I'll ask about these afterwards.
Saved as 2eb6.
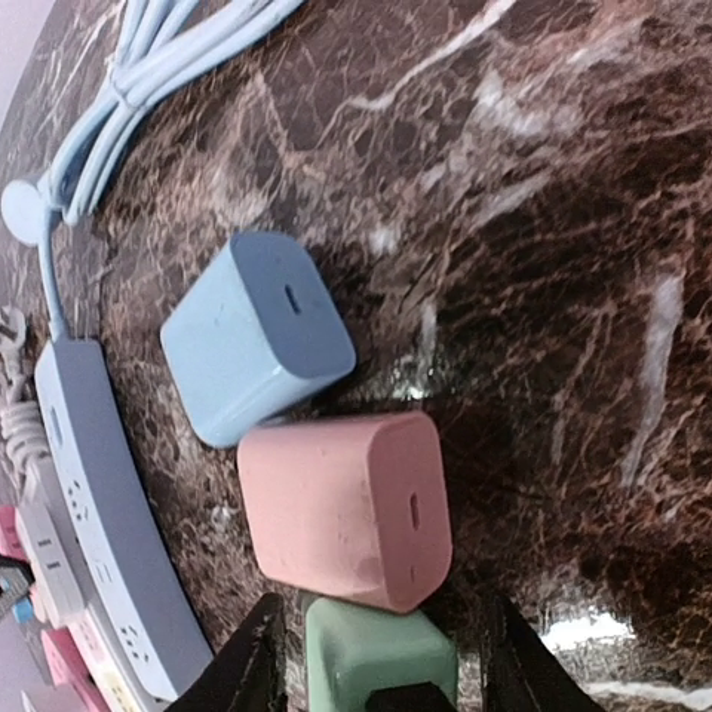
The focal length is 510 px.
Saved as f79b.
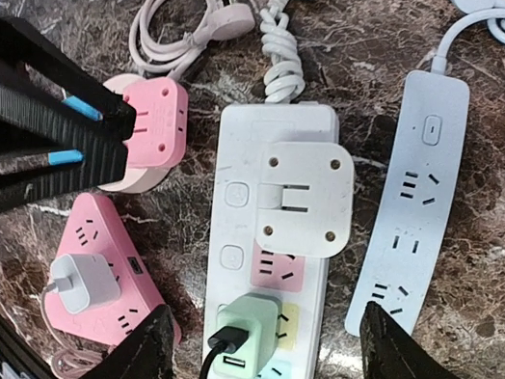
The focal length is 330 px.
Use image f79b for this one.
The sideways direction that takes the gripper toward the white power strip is right.
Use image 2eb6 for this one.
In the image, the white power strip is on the left.
